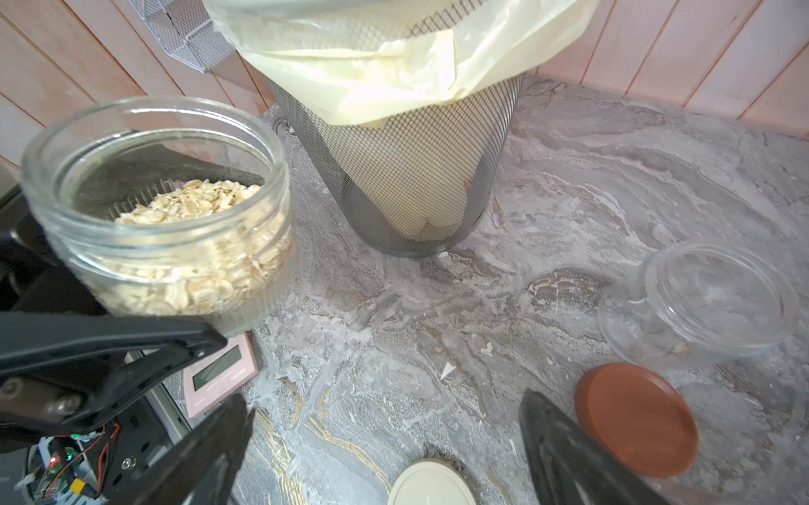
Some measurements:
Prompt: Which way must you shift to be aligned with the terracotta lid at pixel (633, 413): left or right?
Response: I'd say right.

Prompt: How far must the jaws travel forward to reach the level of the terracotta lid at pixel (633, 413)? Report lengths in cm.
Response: 10.2cm.

